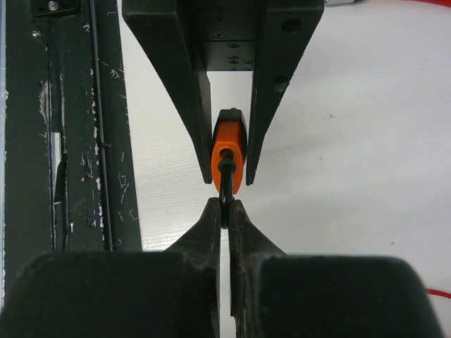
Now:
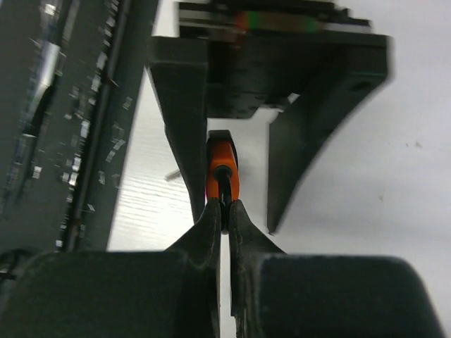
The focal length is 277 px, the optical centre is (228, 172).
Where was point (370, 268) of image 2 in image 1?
on the gripper
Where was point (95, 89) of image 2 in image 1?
[97, 153]
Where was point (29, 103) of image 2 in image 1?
[50, 179]
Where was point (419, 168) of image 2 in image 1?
[338, 130]
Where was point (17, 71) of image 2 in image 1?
[34, 159]
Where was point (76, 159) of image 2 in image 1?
[98, 207]
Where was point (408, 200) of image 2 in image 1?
[339, 153]
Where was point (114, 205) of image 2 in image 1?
[137, 232]
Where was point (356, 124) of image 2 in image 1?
[286, 116]
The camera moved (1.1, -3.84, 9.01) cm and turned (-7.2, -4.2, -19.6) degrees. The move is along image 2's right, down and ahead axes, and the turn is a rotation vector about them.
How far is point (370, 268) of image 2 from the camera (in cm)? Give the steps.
Same point in image 1: it moves with the camera, so can't triangulate
Depth ≈ 3.3 cm
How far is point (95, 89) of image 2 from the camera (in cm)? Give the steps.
Same point in image 1: (97, 153)
Lens distortion: small
Corrected for the turn = (97, 153) rotated by (7.2, 4.2, 19.6) degrees = (137, 80)
Disparity in x = 137 - 95 = 42 px
Pixels from centre = 137 - 228 = -91 px
Depth = (focal length · move right - pixels from centre · move ahead) / disparity = (277 · 1.1 - (-91) · 9.01) / 42 = (304.7 - (-819.91)) / 42 = 1124.61 / 42 = 26.8 cm
